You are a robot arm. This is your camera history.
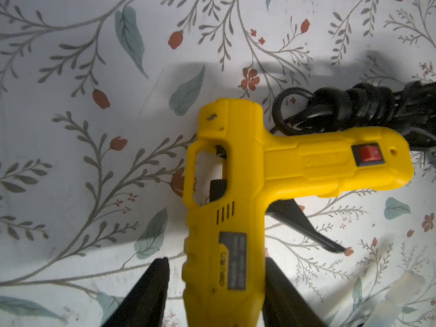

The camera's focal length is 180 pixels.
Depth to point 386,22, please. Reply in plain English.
In camera coordinates, point 386,22 has a depth of 14.4cm.

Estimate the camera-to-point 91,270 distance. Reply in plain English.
Point 91,270 has a depth from the camera of 10.3cm.

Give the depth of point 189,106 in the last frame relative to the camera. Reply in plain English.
Point 189,106 in the last frame sits 11.0cm from the camera.

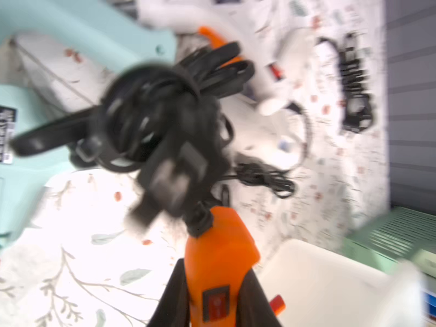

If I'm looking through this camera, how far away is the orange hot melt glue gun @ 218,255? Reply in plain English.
Relative to the camera, the orange hot melt glue gun @ 218,255 sits at a depth of 6.4cm.

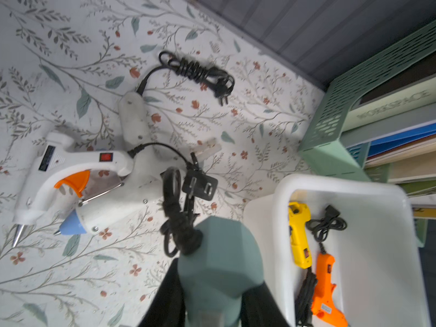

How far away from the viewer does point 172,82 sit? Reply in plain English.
The camera is separated from point 172,82 by 31.4cm.

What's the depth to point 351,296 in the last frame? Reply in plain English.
Point 351,296 in the last frame has a depth from the camera of 40.5cm.

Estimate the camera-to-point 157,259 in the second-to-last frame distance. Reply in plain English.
In camera coordinates, point 157,259 in the second-to-last frame has a depth of 17.4cm.

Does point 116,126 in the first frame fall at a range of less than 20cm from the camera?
Yes.

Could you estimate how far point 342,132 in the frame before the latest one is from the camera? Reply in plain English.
Point 342,132 in the frame before the latest one lies at roughly 30.8cm from the camera.

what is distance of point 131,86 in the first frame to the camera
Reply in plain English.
Measured from the camera, point 131,86 in the first frame is 10.0cm away.

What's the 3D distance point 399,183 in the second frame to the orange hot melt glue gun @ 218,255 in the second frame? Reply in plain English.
The distance from point 399,183 in the second frame to the orange hot melt glue gun @ 218,255 in the second frame is 60.5cm.

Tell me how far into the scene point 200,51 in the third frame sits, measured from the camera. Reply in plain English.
The depth of point 200,51 in the third frame is 34.8cm.

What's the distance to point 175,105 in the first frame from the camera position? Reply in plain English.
The camera sees point 175,105 in the first frame at a depth of 10.8cm.

